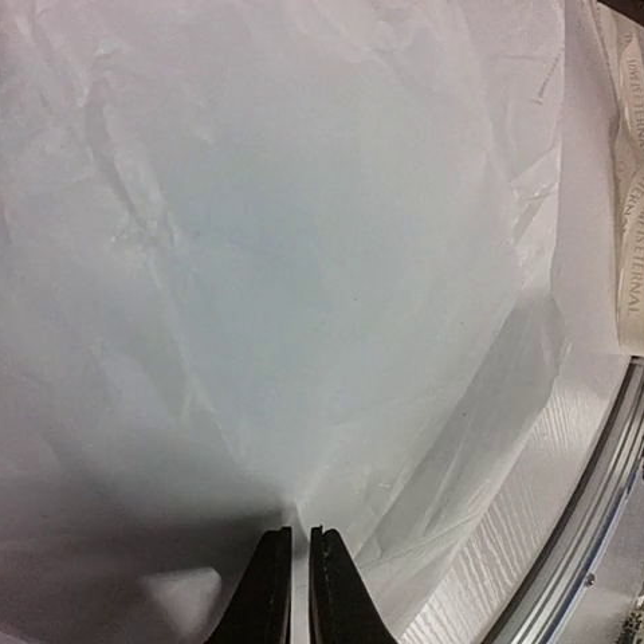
Suppose a robot drags the ribbon @ [633, 201] a little to the left. Relative to the image, is that toward the centre or away from the centre?
Toward the centre
Seen from the wrist camera, if a straight sideways move brings the gripper against the ribbon @ [633, 201], which side of the ribbon @ [633, 201], left or right, stays untouched?
Right
